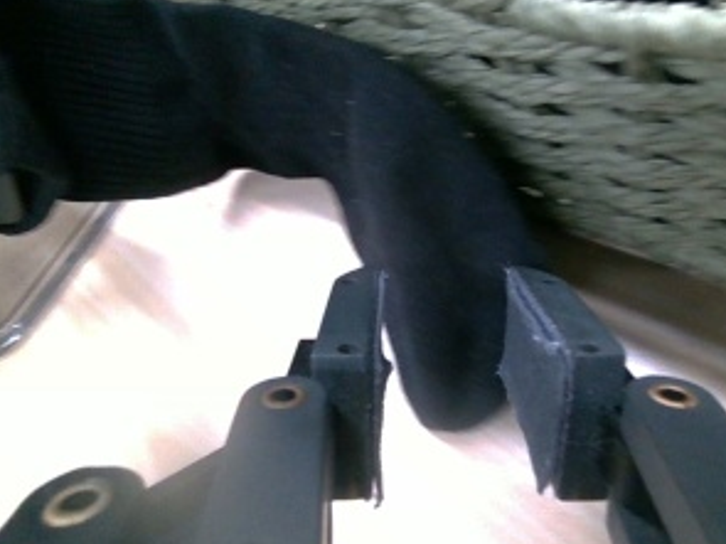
**Question:** which one closer to camera, the point at (414, 80) or the point at (70, 451)? Reply in plain English.
**Answer:** The nearer one is the point at (414, 80).

**Question:** which one closer to camera, the point at (294, 215) or the point at (579, 520)? Reply in plain English.
**Answer:** The nearer one is the point at (579, 520).

**Question:** which one closer to camera, the point at (454, 262) or the point at (316, 146)? Reply in plain English.
**Answer:** The nearer one is the point at (454, 262).

**Question:** Give me the depth of the point at (537, 422). Reply in plain English.
**Answer:** That's 7.8 cm.

**Question:** Could you work out the distance between the point at (537, 422) and the point at (316, 146)? Reply in plain English.
**Answer:** Just about 11.1 cm.

**Question:** how far between the point at (579, 520) and the point at (70, 451)
Reply in plain English.
**Answer:** Approximately 18.7 cm.

